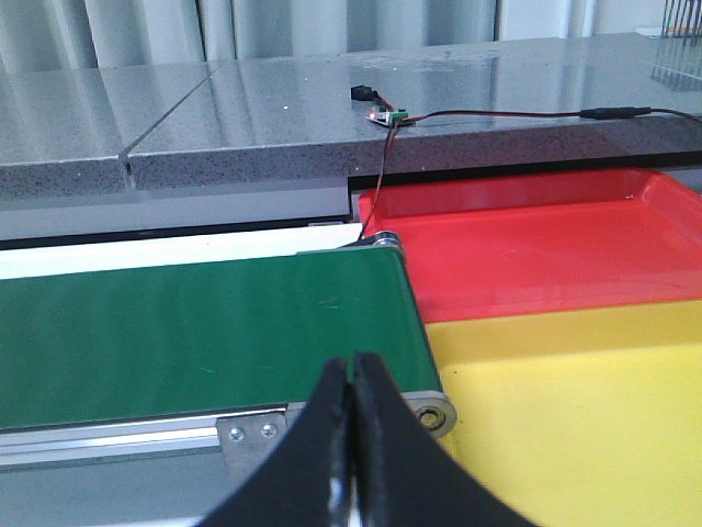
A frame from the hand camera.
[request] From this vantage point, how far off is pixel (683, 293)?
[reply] 434 mm
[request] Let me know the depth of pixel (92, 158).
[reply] 537 mm
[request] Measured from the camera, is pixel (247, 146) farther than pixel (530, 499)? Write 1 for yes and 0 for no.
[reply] 1
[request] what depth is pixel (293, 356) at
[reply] 291 mm
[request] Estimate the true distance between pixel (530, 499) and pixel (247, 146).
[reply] 405 mm
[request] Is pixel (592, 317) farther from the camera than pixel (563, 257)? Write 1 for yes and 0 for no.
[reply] 0
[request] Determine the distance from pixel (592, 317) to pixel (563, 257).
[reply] 137 mm
